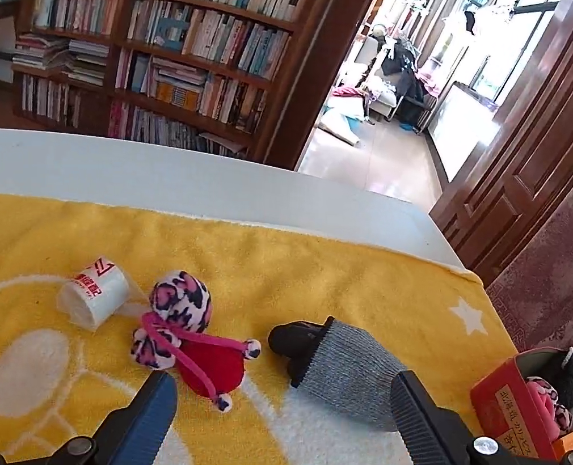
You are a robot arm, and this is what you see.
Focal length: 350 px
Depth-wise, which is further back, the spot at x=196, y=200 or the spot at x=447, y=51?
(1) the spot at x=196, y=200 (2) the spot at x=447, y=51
2
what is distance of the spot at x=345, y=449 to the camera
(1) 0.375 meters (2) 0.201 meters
2
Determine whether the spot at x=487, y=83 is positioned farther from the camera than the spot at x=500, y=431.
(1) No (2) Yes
2
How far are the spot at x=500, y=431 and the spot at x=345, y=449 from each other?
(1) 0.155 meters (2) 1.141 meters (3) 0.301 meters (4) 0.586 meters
1
